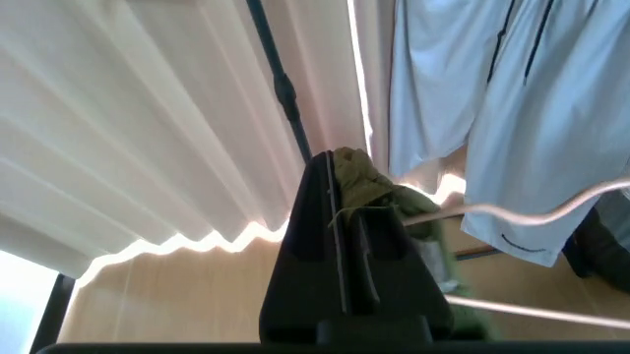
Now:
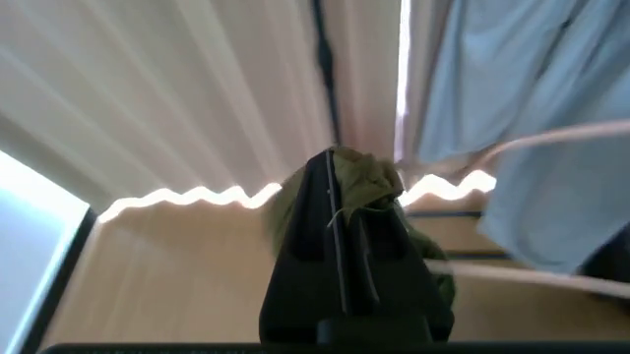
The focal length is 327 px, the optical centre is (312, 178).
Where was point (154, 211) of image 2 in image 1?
[134, 265]
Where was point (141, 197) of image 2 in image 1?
[119, 252]
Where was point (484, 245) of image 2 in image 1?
[472, 243]
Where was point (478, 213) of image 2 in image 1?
[461, 214]
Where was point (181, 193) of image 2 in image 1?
[159, 243]
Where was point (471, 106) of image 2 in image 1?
[432, 115]
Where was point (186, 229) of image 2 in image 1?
[171, 279]
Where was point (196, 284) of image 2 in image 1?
[189, 336]
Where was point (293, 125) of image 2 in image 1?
[265, 157]
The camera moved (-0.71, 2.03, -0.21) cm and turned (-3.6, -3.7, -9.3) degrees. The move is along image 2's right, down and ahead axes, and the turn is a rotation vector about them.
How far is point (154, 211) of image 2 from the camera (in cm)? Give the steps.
In image 1: (134, 265)
Lens distortion: small
Corrected for the turn = (134, 265) rotated by (3.6, 3.7, 9.3) degrees = (153, 214)
Parallax in y = 214 - 211 = 3 px, too small to triangulate
Depth by eye ~ 155.5 cm
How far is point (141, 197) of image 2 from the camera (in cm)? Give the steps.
In image 1: (119, 252)
Lens distortion: small
Corrected for the turn = (119, 252) rotated by (3.6, 3.7, 9.3) degrees = (141, 200)
Parallax in y = 200 - 197 = 3 px, too small to triangulate
Depth by eye ~ 153.9 cm
